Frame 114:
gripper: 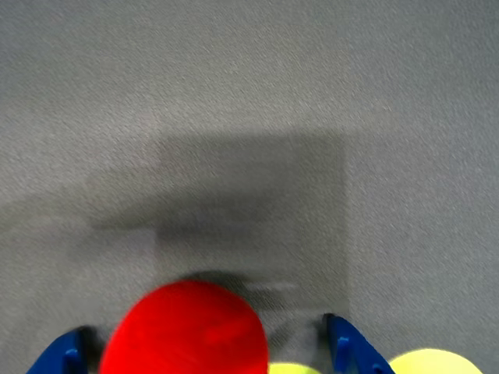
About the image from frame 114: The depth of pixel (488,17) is 12.2 cm.
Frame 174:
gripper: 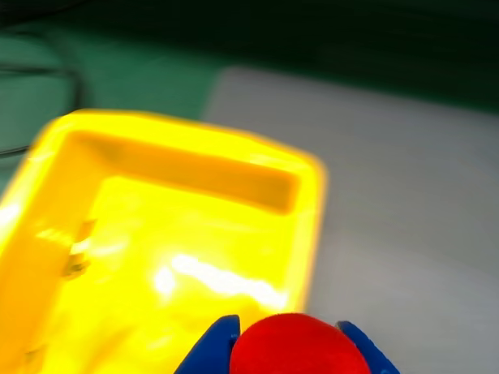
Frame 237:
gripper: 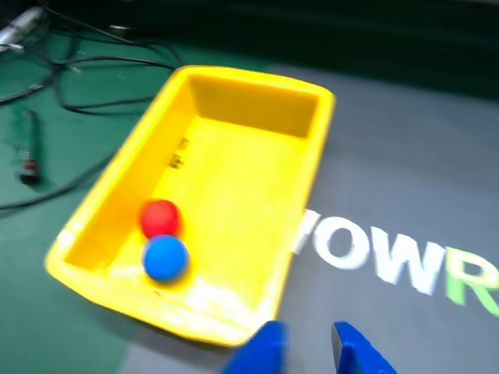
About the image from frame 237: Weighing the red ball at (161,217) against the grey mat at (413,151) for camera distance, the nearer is the red ball.
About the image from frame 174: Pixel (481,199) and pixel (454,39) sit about 13.3 cm from each other.
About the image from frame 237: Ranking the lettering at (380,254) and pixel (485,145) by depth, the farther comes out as pixel (485,145).
